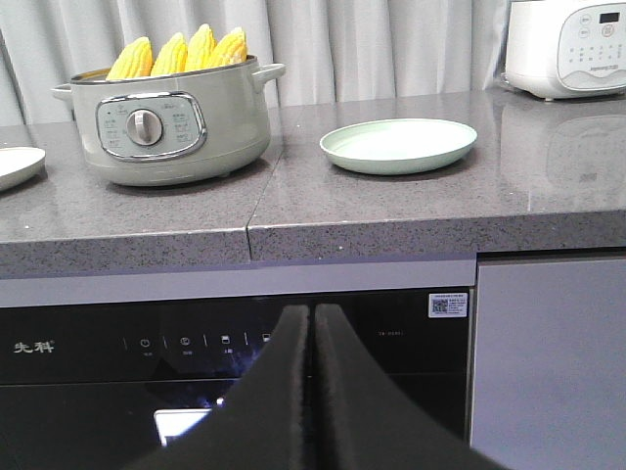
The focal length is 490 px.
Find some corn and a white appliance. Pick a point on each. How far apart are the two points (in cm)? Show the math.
Corn: at (170, 61), depth ≈ 68.5 cm
White appliance: at (565, 53), depth ≈ 78.2 cm
Offset across the image ≈ 60.5 cm
Depth offset = 78.2 − 68.5 = 9.7 cm
Straight-line distance = √(offset across the image² + depth offset²) = √(60.5² + 9.7²) = 61.3 cm
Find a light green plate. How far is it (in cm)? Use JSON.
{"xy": [392, 146], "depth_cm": 66.2}
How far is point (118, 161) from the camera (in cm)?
56.4
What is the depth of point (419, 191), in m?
0.522
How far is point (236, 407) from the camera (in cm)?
7.4
